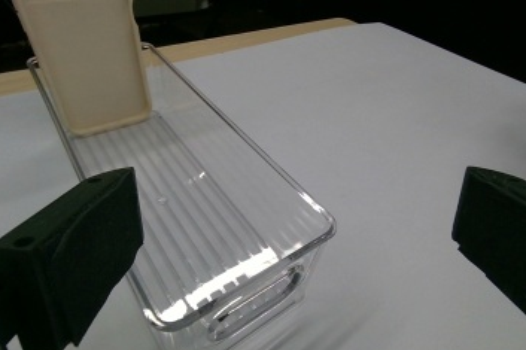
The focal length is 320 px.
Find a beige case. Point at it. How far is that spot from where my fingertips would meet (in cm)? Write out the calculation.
Where the fingertips would meet: at (305, 184), depth ≈ 11.2 cm
Beige case: at (82, 33), depth ≈ 26.1 cm
Forward = object depth - fingertip depth = 26.1 - 11.2 = 14.9 cm
Right of the fingertips ≈ -16.8 cm
Down from the fingertips ≈ -12.0 cm
Distance = √(forward² + right² + down²) = √(14.9² + (-16.8)² + (-12.0)²) = 25.5 cm
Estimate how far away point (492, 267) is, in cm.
8.0
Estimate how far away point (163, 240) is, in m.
0.231
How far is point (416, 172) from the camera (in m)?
0.328
